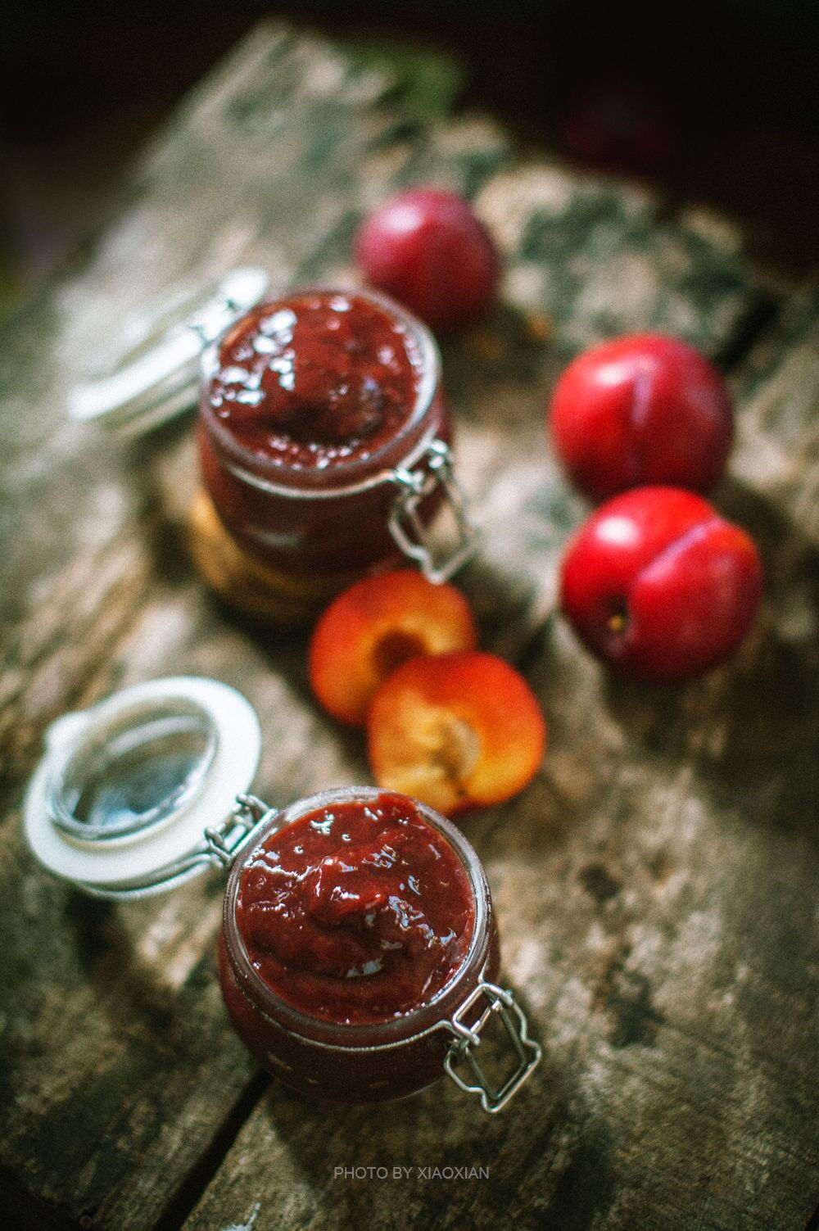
Jaw opening for the white rubber seal at <174, 826>?
Roughly 2.7 in.

will need to grip the whole red plum at <662, 584>, how wide is it
Roughly 2.2 in.

The second glass jar at <334, 453> less wide than 4.2 in? (Y/N)
Y.

What's the grasp width for the halved plum at <456, 731>?
Roughly 1.9 in.

Give the depth of the glass jar at <201, 817> relative to the camera.
Roughly 12.7 in.

what length is the glass jar at <201, 817>
Roughly 5.8 in.

